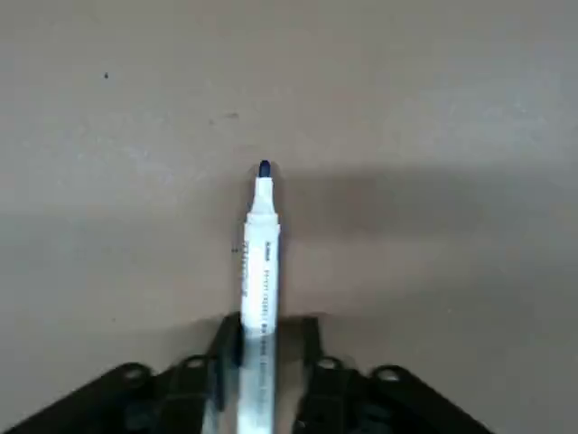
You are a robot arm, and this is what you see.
### depth from camera for the spot at pixel (250, 322)
In millimetres, please. Number only.
140

### the depth at the spot at pixel (66, 257)? In millimetres, please. Number only.
154

### How far from the camera would you say the spot at pixel (30, 366) is? In millimetres, please. Number only.
159

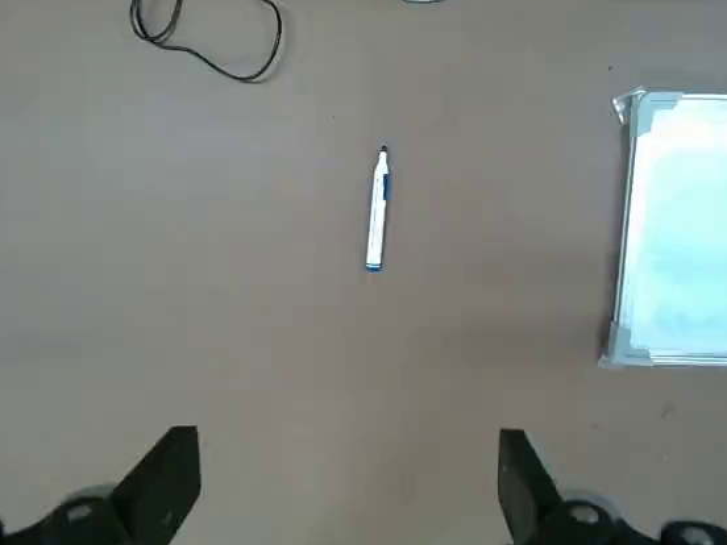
### depth from camera for the spot at pixel (53, 365)
In millimetres, please. Number only.
621

### the depth at the spot at pixel (152, 86)? In millimetres, please. Number only.
566

### How far from the camera would you say the spot at pixel (366, 286) is? In millimetres, please. Number only.
582

